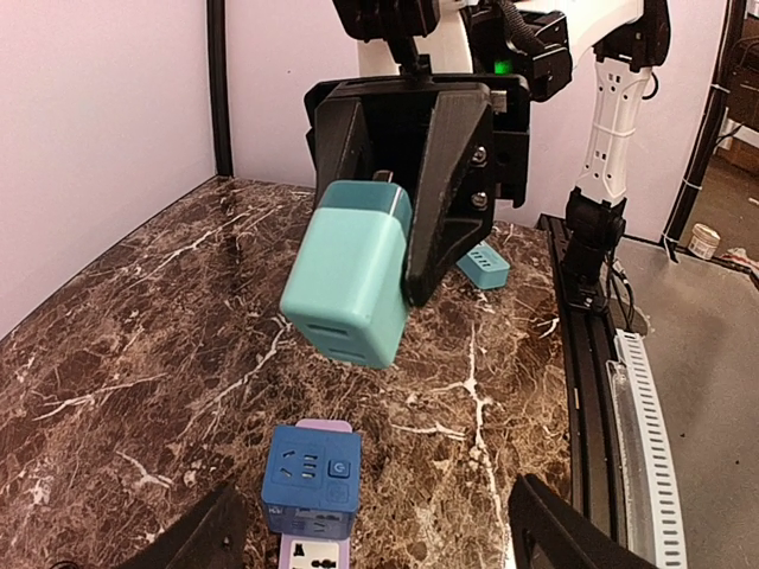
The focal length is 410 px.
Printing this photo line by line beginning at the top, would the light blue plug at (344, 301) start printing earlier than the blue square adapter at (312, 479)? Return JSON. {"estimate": "yes"}
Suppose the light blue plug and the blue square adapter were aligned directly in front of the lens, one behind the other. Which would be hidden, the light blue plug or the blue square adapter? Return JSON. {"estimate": "the blue square adapter"}
